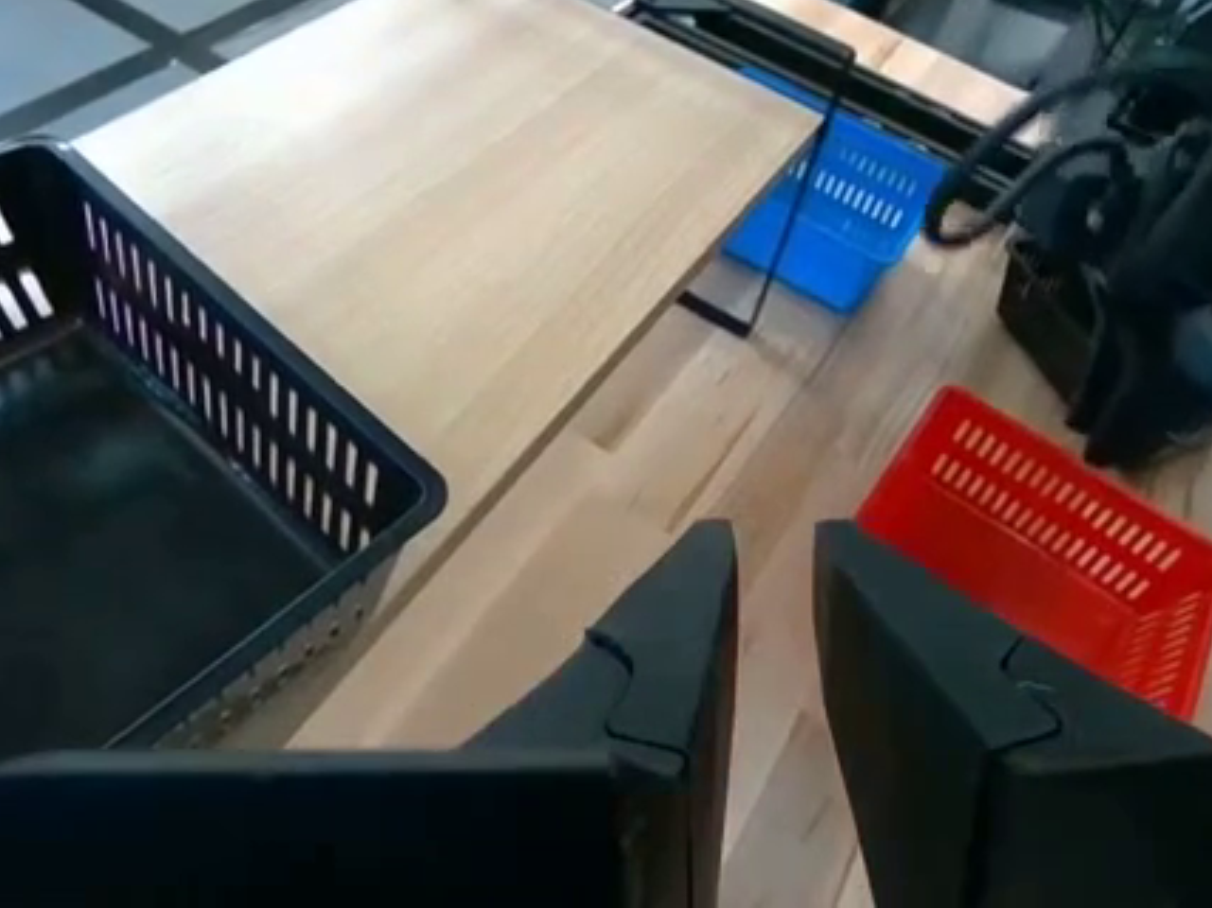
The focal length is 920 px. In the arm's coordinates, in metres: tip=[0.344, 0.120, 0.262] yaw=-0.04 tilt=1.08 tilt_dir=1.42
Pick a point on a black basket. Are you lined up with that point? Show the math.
Black basket: pixel (109, 506)
Where the gripper would land if lowered straight down: (634, 866)
Offset right in the image ≈ -0.142 m
Offset up in the image ≈ 0.077 m
Image right, in the arm's axes = (cos(yaw), sin(yaw)) = (cos(-0.04), sin(-0.04)) = (0.999, -0.040)
Image up, in the arm's axes = (-sin(yaw), cos(yaw)) = (0.040, 0.999)
Move = offset right · image right + offset up · image up = -0.142 · (0.999, -0.040) + 0.077 · (0.040, 0.999) = (-0.139, 0.083) m
Target = tip + move = (0.344, 0.120) + (-0.139, 0.083) = (0.205, 0.203) m
Distance to move = √((-0.139)² + 0.083²) = 0.162 m
Lined up (within 0.02 m)? 0.162 ≥ 0.02, so no
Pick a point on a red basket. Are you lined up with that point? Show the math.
Red basket: pixel (1048, 543)
Where the gripper would land if lowered straight down: (634, 866)
Offset right in the image ≈ 0.220 m
Offset up in the image ≈ 0.197 m
Image right, in the arm's axes = (cos(yaw), sin(yaw)) = (cos(-0.04), sin(-0.04)) = (0.999, -0.040)
Image up, in the arm's axes = (-sin(yaw), cos(yaw)) = (0.040, 0.999)
Move = offset right · image right + offset up · image up = 0.220 · (0.999, -0.040) + 0.197 · (0.040, 0.999) = (0.228, 0.188) m
Target = tip + move = (0.344, 0.120) + (0.228, 0.188) = (0.572, 0.308) m
Distance to move = √(0.228² + 0.188²) = 0.296 m
Lined up (within 0.02 m)? 0.296 ≥ 0.02, so no
